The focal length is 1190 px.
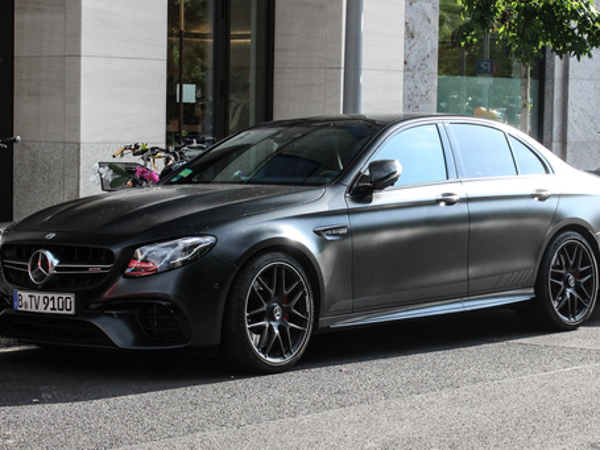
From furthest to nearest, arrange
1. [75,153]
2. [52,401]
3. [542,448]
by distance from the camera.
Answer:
[75,153], [52,401], [542,448]

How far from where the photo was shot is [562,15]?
549 inches

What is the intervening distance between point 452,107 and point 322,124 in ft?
37.8

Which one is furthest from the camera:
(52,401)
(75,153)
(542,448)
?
(75,153)

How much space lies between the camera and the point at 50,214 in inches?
292

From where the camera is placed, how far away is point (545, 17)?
1405 centimetres

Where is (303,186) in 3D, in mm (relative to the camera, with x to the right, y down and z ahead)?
(25, -241, 7539)

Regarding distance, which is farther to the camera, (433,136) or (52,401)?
(433,136)

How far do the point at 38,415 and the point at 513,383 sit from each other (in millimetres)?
2717

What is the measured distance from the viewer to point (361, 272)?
24.6ft

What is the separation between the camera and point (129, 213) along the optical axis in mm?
7023

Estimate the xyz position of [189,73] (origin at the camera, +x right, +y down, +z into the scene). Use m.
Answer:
(-1.51, -2.06, 16.26)

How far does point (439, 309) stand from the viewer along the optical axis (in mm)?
8011

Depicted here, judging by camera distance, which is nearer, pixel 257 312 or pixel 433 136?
pixel 257 312

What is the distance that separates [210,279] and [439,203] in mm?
1981

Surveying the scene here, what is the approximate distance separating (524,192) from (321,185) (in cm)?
186

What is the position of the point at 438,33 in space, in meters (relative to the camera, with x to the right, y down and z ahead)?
(2.13, -2.95, 18.43)

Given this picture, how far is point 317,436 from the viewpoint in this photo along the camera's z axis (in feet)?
18.5

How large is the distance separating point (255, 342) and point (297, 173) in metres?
1.29

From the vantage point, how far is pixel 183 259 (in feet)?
22.0

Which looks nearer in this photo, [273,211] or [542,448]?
[542,448]

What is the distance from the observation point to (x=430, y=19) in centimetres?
1806

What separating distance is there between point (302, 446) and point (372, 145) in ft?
9.40
